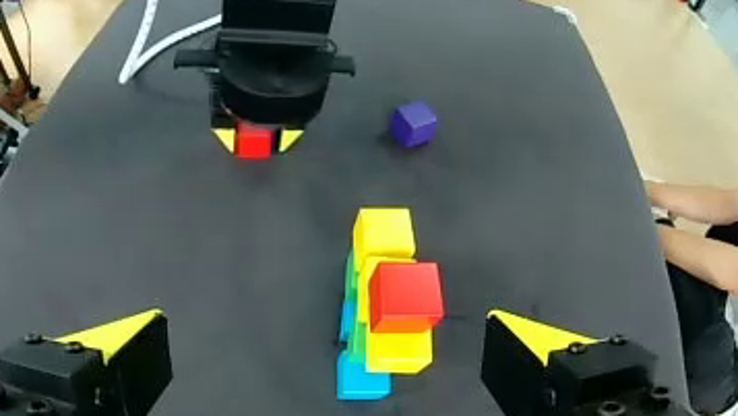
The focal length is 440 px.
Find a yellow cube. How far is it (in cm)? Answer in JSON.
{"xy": [381, 232], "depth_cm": 25.5}
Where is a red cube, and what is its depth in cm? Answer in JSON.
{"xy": [404, 288], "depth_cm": 20.3}
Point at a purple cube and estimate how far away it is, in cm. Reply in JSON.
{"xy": [414, 123], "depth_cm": 39.6}
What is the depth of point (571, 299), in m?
0.33
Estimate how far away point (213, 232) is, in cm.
33.4
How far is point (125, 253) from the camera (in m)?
0.31
